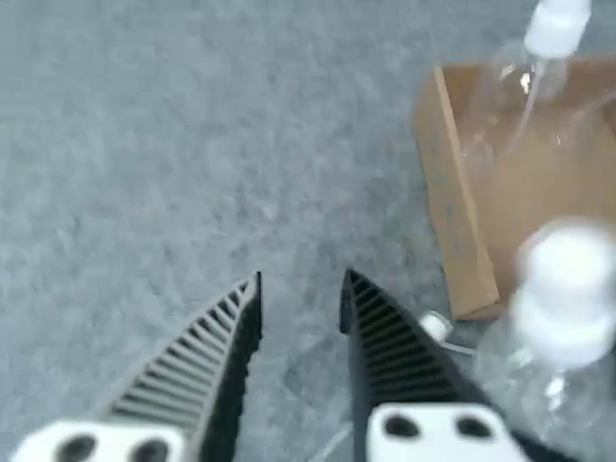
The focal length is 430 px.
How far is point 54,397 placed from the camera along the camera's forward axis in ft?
0.87

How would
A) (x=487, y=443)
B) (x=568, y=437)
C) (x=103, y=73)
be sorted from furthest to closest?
1. (x=103, y=73)
2. (x=568, y=437)
3. (x=487, y=443)

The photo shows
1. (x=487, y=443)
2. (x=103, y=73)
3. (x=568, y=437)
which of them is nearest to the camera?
(x=487, y=443)

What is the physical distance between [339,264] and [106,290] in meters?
0.16

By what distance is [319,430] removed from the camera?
26.1 centimetres

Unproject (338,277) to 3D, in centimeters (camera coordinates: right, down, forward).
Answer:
(2.2, 3.0, 29.5)

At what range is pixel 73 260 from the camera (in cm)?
30.0

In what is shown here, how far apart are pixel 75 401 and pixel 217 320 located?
0.695 feet

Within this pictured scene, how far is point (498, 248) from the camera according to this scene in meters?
0.32

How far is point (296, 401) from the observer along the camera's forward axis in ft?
0.88

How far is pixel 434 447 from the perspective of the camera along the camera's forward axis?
0.231 ft

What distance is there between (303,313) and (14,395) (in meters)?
0.18

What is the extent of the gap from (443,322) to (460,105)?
0.17 m

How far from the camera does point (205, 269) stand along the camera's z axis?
295mm

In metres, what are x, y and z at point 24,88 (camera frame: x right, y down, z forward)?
(-0.230, -0.119, 0.354)

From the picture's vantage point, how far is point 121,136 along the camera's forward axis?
33.3cm

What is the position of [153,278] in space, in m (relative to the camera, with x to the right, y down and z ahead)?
(-0.104, 0.030, 0.295)

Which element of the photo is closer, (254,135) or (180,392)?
(180,392)

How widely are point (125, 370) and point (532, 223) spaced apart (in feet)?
1.00

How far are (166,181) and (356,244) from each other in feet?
0.48

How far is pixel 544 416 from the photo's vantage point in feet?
0.84

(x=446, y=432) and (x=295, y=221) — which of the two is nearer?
(x=446, y=432)

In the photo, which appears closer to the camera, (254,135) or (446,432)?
(446,432)
